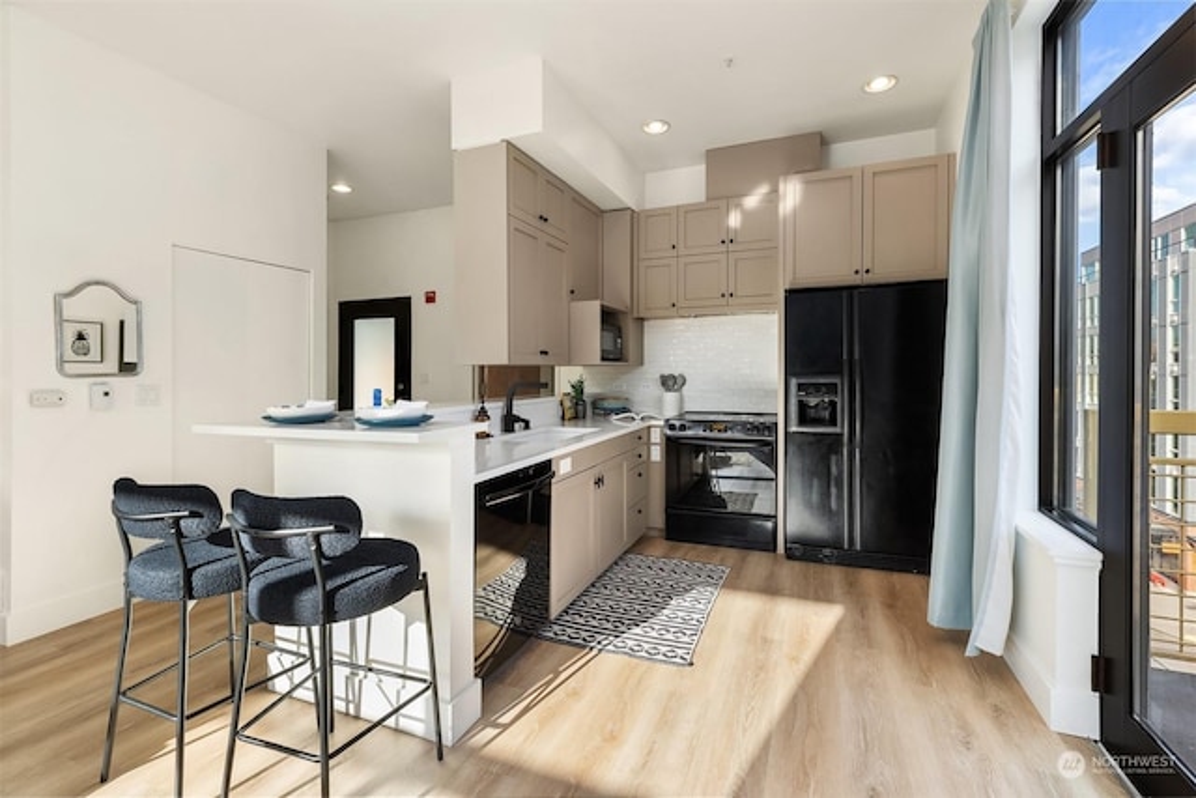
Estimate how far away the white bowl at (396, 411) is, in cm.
189.0
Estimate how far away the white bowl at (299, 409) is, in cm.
204.5
